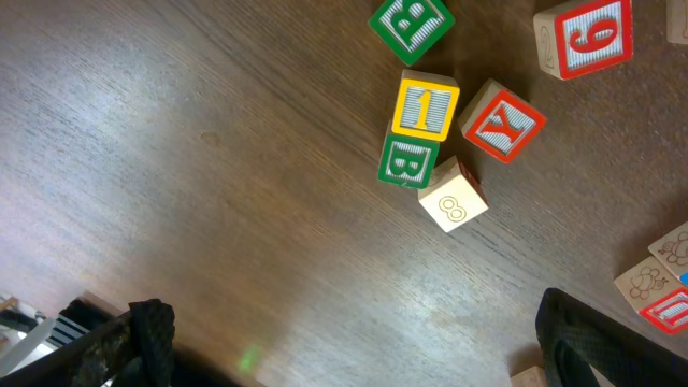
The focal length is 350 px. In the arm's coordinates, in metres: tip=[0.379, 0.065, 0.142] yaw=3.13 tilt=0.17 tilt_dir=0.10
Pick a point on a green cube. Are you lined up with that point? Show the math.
Green cube: pixel (410, 152)
Going straight down, the gripper lands at: (378, 157)
Gap right in the picture: about 0.017 m
Gap up in the picture: about 0.005 m
Picture right, in the arm's axes = (cos(yaw), sin(yaw)) = (cos(3.13), sin(3.13)) = (-1.000, 0.012)
Picture up, in the arm's axes = (-sin(yaw), cos(yaw)) = (-0.012, -1.000)
Move = gap right * picture right + gap up * picture up = 0.017 * (-1.000, 0.012) + 0.005 * (-0.012, -1.000) = (-0.017, -0.005) m
Target = tip + move = (0.379, 0.065) + (-0.017, -0.005) = (0.362, 0.060) m
Distance to move = sqrt((-0.017)^2 + (-0.005)^2) = 0.018 m
Lined up (within 0.02 m)? 0.018 < 0.02, so yes
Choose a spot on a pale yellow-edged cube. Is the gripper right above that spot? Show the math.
Pale yellow-edged cube: pixel (453, 200)
Going straight down, the gripper lands at: (378, 157)
Gap right in the picture: about 0.045 m
Gap up in the picture: about -0.023 m
Picture right, in the arm's axes = (cos(yaw), sin(yaw)) = (cos(3.13), sin(3.13)) = (-1.000, 0.012)
Picture up, in the arm's axes = (-sin(yaw), cos(yaw)) = (-0.012, -1.000)
Move = gap right * picture right + gap up * picture up = 0.045 * (-1.000, 0.012) + (-0.023) * (-0.012, -1.000) = (-0.045, 0.024) m
Target = tip + move = (0.379, 0.065) + (-0.045, 0.024) = (0.334, 0.089) m
Distance to move = sqrt((-0.045)^2 + 0.024^2) = 0.051 m
Lined up (within 0.02 m)? 0.051 >= 0.02, so no
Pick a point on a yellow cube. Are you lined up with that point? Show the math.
Yellow cube: pixel (428, 90)
Going straight down, the gripper lands at: (378, 157)
Gap right in the picture: about 0.024 m
Gap up in the picture: about 0.039 m
Picture right, in the arm's axes = (cos(yaw), sin(yaw)) = (cos(3.13), sin(3.13)) = (-1.000, 0.012)
Picture up, in the arm's axes = (-sin(yaw), cos(yaw)) = (-0.012, -1.000)
Move = gap right * picture right + gap up * picture up = 0.024 * (-1.000, 0.012) + 0.039 * (-0.012, -1.000) = (-0.024, -0.039) m
Target = tip + move = (0.379, 0.065) + (-0.024, -0.039) = (0.355, 0.026) m
Distance to move = sqrt((-0.024)^2 + (-0.039)^2) = 0.046 m
Lined up (within 0.02 m)? 0.046 >= 0.02, so no
